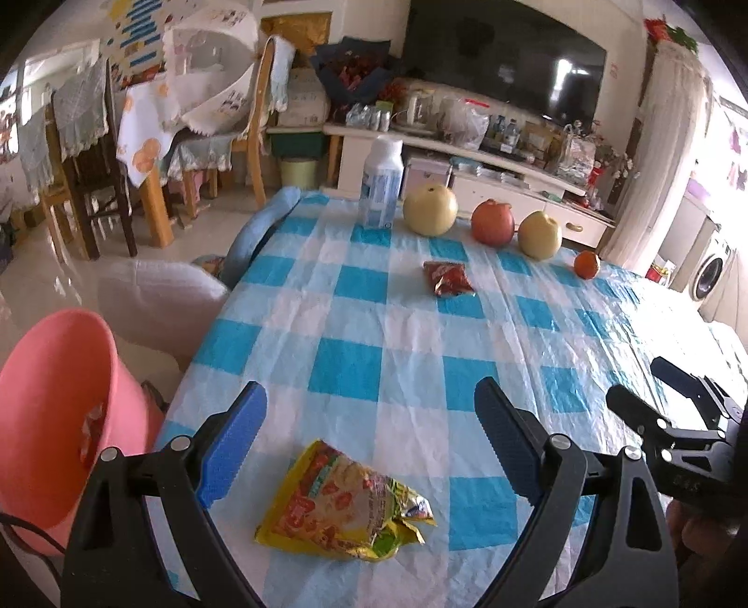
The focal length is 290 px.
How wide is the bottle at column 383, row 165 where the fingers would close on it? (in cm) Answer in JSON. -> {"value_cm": 5.2}
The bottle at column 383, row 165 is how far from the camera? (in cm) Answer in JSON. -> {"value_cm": 34.7}
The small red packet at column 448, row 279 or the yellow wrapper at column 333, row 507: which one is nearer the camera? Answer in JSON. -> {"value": "yellow wrapper"}
